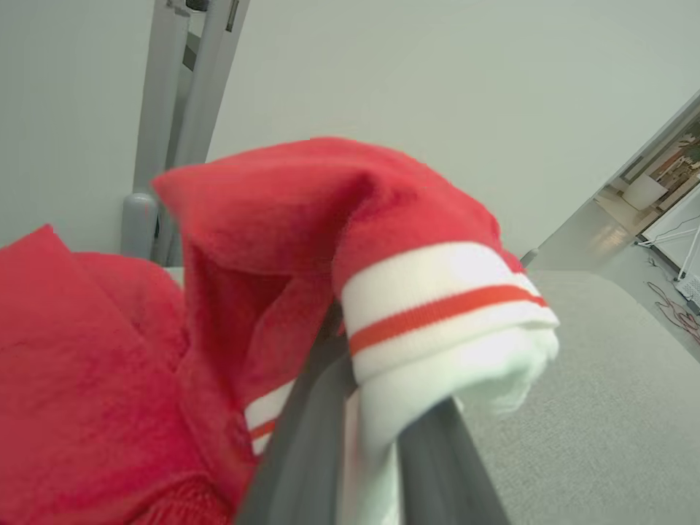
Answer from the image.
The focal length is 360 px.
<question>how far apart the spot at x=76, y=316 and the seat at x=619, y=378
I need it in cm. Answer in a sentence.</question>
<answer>A string stretched from the spot at x=76, y=316 to the seat at x=619, y=378 would measure 55.9 cm.</answer>
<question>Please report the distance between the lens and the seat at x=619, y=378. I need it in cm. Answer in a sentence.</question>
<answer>The distance from the camera to the seat at x=619, y=378 is 44.3 cm.</answer>
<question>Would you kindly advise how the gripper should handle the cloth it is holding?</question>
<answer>Keep a gentle but firm grip on the folded cloth and lift it slowly so it doesn't slip or snag.</answer>
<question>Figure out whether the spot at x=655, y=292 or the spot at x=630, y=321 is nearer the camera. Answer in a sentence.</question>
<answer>Comparing the spot at x=630, y=321 and the spot at x=655, y=292, the smaller distance from the camera belongs to the spot at x=630, y=321.</answer>
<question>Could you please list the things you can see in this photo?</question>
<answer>I can see red fabric with white and red striped trim, dark gripper fingers, a grey padded surface, a pale panel with a metal frame, and some cables on the floor.</answer>
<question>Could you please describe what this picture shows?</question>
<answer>A gripper is holding up part of a soft red cloth item with striped edging above a light grey surface, with a pale panel behind it and a floor visible off to the right.</answer>
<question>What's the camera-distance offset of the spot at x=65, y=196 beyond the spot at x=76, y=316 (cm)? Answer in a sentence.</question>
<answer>The difference in camera distance, the spot at x=65, y=196 minus the spot at x=76, y=316, is 32.3 cm.</answer>
